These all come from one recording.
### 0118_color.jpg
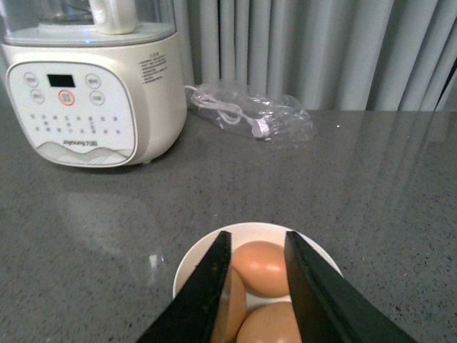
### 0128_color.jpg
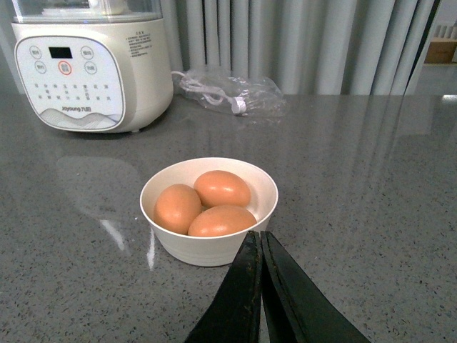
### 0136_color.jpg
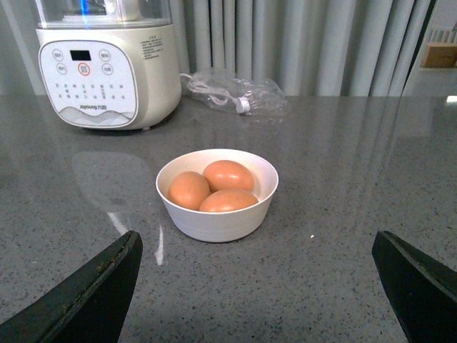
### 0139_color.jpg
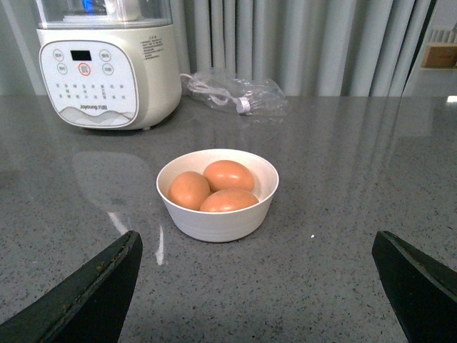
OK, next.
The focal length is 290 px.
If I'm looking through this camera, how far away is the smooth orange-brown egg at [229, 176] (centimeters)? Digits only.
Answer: 29.6
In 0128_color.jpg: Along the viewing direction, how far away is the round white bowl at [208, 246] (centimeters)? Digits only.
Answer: 20.5
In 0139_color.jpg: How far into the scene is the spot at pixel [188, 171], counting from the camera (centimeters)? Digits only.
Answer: 29.9
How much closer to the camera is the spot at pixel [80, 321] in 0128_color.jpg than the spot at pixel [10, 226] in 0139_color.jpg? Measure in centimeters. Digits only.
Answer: 9.4
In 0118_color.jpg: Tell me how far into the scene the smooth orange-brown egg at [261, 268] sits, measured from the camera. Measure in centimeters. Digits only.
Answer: 21.2
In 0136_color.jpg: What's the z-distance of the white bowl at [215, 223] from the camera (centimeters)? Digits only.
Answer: 23.8
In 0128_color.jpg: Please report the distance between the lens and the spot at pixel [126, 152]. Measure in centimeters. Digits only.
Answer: 41.7
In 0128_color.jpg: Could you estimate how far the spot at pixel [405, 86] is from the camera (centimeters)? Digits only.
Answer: 66.6
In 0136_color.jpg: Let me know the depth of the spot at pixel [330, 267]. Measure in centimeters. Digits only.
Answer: 23.8
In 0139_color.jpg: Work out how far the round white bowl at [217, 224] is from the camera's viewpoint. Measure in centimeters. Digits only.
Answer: 23.9
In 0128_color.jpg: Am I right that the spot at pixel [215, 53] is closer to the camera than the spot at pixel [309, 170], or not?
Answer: No
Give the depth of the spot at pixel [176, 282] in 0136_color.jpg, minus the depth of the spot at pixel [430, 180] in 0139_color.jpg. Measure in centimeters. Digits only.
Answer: -12.6
